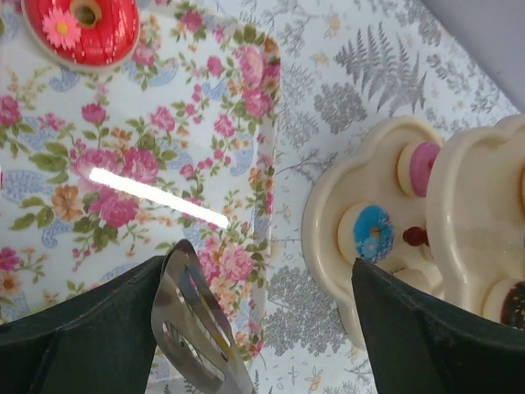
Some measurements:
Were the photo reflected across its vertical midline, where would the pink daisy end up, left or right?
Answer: right
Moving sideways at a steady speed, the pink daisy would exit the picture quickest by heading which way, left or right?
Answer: left
